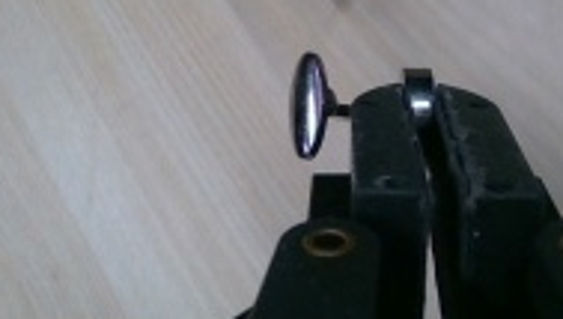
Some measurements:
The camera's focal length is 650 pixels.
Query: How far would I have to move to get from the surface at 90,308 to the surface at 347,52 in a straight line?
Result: ~9.2 centimeters
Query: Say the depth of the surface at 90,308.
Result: ~17.3 centimeters
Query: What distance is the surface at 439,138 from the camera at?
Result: ~9.0 centimeters
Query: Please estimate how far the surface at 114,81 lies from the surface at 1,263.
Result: ~5.5 centimeters
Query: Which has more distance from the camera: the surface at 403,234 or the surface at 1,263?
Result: the surface at 1,263
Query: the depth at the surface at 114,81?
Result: ~18.6 centimeters
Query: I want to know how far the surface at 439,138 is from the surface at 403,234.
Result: ~2.0 centimeters
